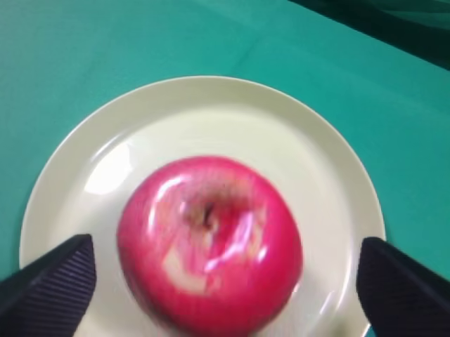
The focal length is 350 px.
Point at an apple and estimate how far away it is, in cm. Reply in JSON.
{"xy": [209, 244], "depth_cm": 12.7}
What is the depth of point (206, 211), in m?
0.133
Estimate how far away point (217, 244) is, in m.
0.127
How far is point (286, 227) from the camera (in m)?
0.137
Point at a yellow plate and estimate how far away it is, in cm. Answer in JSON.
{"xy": [309, 161], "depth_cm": 21.9}
